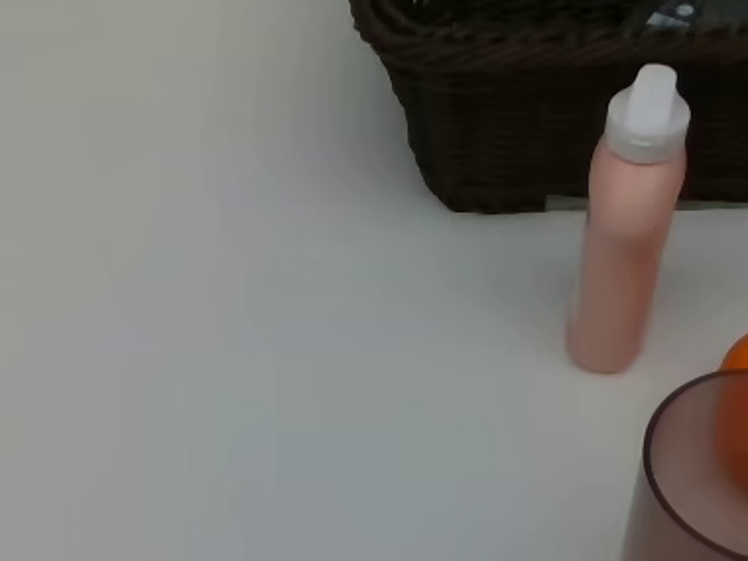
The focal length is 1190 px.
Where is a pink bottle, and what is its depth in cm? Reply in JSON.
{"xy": [640, 156], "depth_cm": 39.9}
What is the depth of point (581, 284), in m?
0.456
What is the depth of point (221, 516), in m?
0.447
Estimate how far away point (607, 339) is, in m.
0.465
